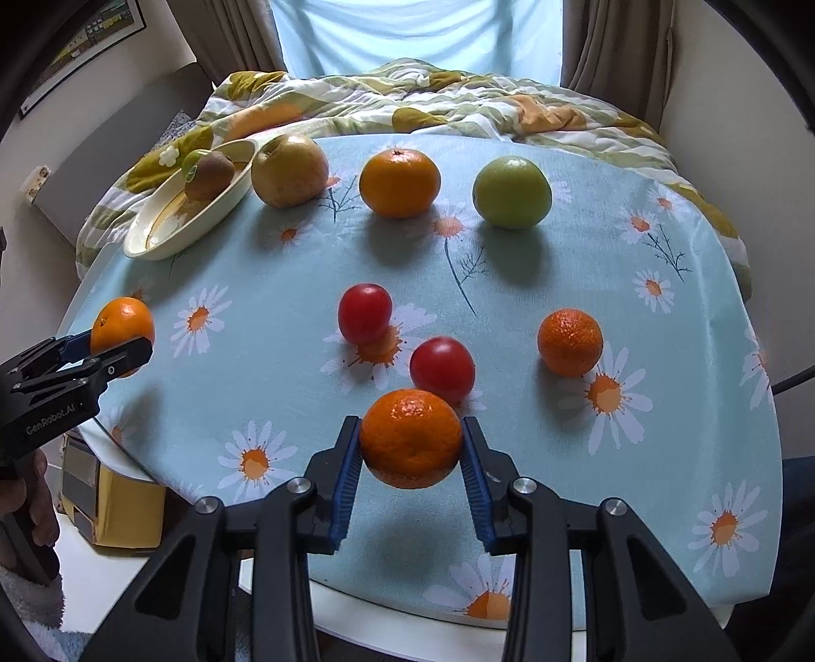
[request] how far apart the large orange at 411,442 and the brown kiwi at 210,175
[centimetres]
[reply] 34.3cm
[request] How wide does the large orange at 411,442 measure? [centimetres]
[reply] 3.5cm
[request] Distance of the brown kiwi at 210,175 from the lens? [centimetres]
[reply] 25.2cm
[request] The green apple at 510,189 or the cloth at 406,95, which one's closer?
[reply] the green apple
